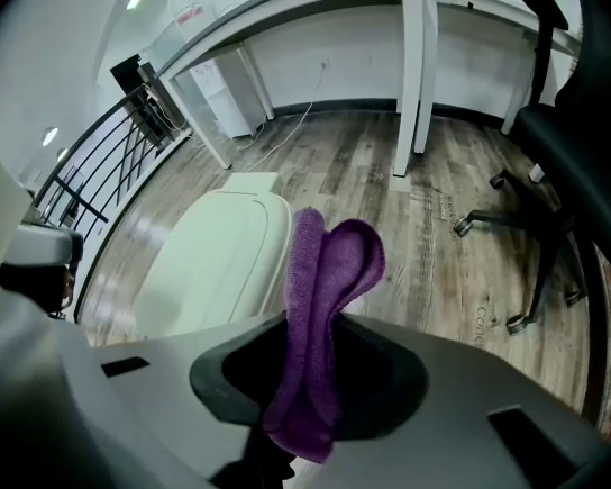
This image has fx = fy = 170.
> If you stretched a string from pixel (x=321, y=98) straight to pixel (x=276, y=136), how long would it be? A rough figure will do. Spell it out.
forty-eight centimetres
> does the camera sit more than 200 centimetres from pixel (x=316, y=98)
no
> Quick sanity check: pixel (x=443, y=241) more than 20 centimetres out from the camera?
yes
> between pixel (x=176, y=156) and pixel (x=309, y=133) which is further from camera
pixel (x=176, y=156)
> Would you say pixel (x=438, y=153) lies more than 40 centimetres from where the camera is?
yes
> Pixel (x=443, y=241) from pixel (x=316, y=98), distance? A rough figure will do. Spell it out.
one hundred thirty-four centimetres
